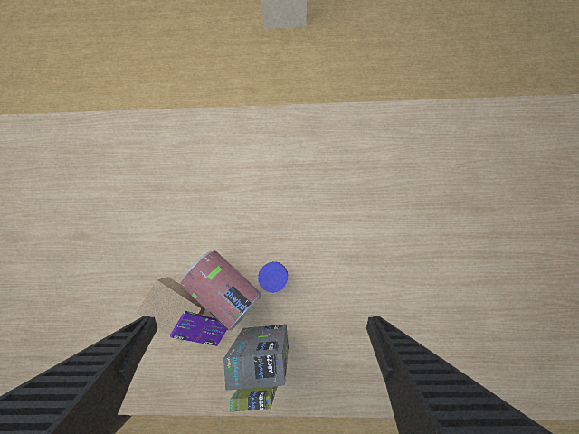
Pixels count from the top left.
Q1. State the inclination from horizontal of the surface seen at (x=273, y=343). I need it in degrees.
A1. 90 deg.

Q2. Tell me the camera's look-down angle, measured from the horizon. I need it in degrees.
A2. 84 deg.

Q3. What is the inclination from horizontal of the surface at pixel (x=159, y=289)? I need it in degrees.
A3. 1 deg.

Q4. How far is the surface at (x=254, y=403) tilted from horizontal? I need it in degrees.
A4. 13 deg.

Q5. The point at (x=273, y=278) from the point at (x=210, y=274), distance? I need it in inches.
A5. 4.0 in.

